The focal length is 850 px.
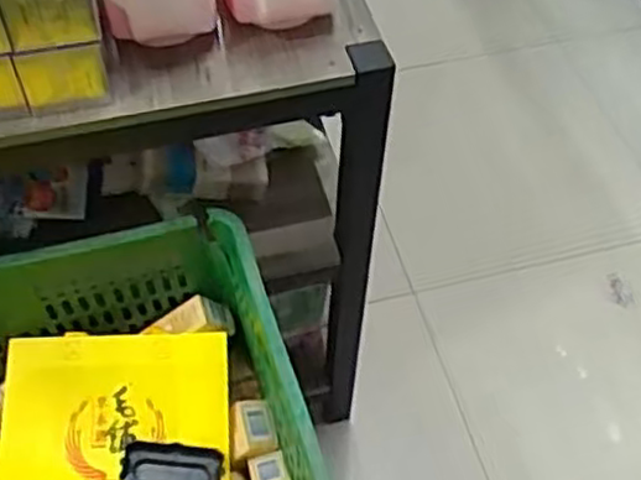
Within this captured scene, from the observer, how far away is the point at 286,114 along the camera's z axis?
0.837 m

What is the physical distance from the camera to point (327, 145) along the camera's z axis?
1.151 m

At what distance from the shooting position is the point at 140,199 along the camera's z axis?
1.093 meters

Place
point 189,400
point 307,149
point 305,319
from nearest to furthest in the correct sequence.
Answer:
point 189,400 < point 307,149 < point 305,319

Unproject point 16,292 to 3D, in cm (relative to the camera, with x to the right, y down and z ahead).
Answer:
(-33.1, 5.7, 92.3)

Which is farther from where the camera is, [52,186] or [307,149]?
[307,149]

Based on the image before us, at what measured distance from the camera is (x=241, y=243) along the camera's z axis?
0.909 meters

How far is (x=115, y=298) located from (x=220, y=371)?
0.147 m

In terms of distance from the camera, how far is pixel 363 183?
0.952 metres

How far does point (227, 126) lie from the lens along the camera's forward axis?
0.830m

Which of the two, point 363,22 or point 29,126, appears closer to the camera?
point 29,126

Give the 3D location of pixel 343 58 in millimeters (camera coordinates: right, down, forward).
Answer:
(23, -180, 828)

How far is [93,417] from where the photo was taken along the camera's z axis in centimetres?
95.1

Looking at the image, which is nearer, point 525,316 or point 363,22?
point 363,22

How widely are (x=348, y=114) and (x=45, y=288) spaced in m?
0.385

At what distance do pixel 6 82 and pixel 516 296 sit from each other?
1148mm

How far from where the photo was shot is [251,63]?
31.95 inches

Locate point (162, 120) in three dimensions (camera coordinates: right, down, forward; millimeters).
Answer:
(-149, -113, 791)

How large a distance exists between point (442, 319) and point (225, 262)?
774 mm

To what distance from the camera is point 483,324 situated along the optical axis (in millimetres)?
1609

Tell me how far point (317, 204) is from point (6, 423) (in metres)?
0.473

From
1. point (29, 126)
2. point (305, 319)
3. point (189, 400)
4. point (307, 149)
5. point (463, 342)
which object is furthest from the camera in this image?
point (463, 342)
